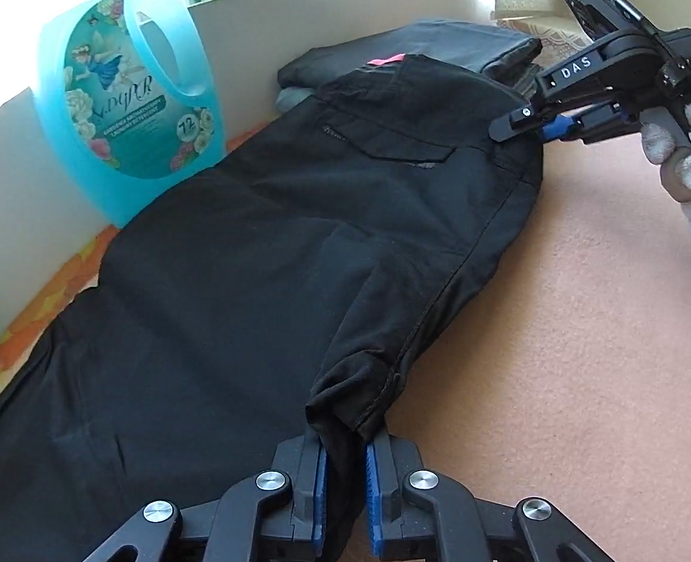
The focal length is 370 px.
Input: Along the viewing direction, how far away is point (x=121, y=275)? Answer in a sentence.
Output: Measured from the camera, point (x=121, y=275) is 209 millimetres away.
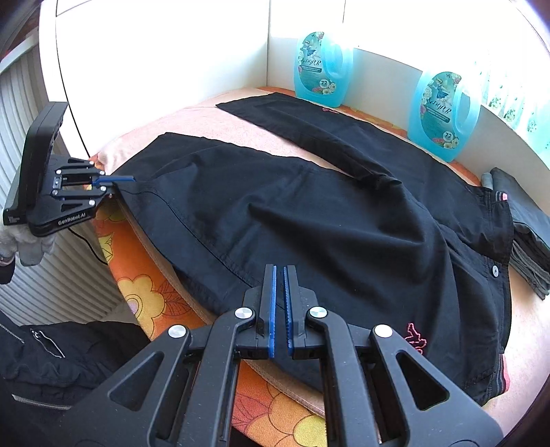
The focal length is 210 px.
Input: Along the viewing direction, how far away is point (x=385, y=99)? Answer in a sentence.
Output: Measured from the camera, point (x=385, y=99) is 449 millimetres away.
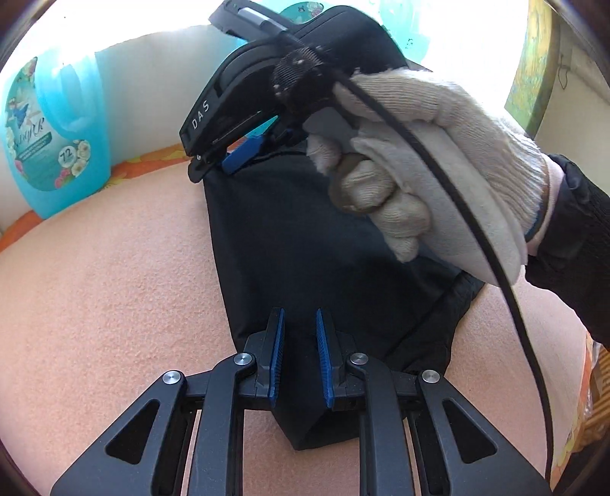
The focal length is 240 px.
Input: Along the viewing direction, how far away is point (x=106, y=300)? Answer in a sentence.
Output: Measured from the camera, point (x=106, y=300) is 119 millimetres away.
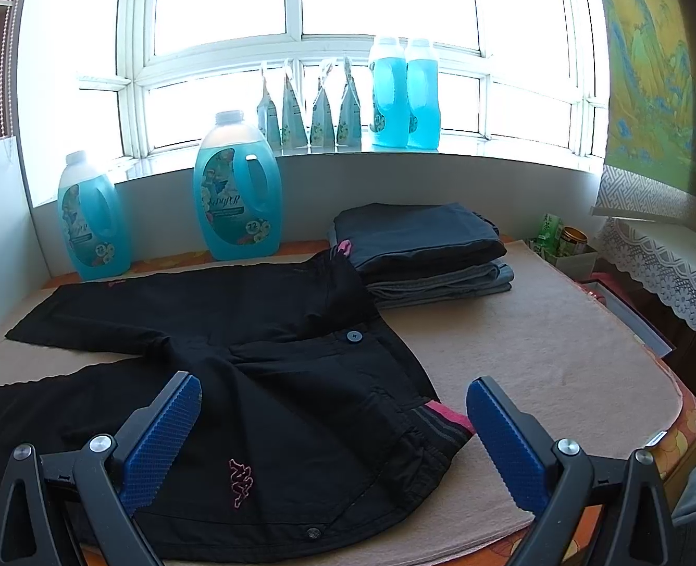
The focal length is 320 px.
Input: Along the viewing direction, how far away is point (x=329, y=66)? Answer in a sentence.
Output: Measured from the camera, point (x=329, y=66) is 622 millimetres away.
